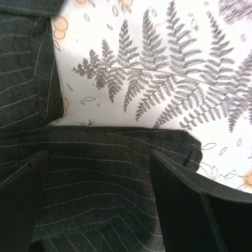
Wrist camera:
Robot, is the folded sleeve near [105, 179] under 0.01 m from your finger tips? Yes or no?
No
